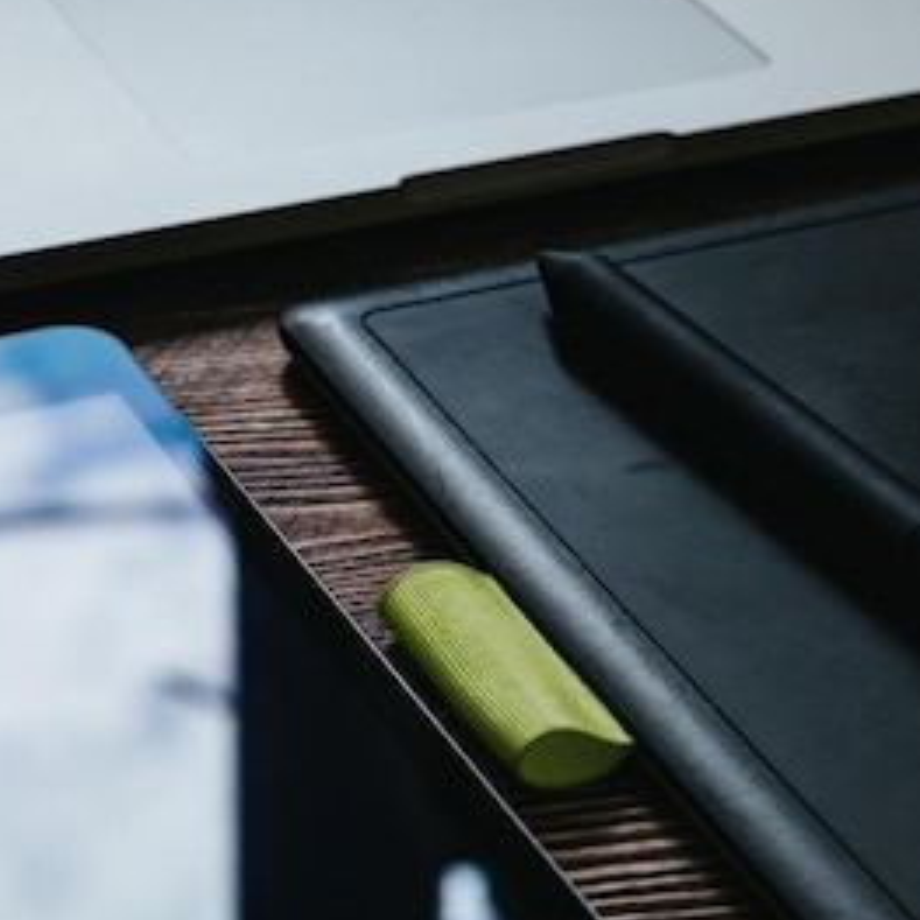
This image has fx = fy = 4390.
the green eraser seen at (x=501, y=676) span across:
1.6 cm.
